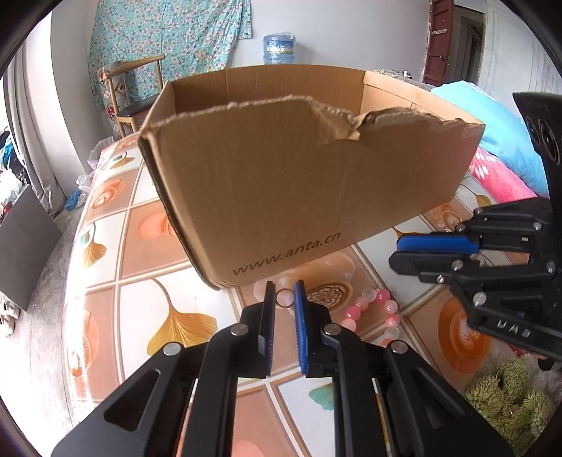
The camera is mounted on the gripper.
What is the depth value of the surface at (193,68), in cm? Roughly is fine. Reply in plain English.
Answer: The camera sees the surface at (193,68) at a depth of 128 cm.
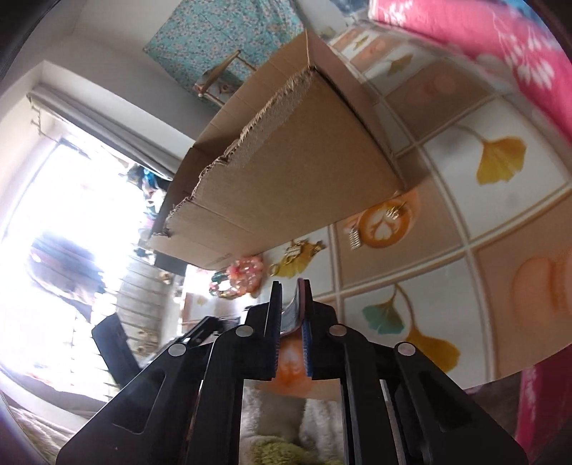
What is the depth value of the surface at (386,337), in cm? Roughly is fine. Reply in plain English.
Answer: The camera sees the surface at (386,337) at a depth of 12 cm.
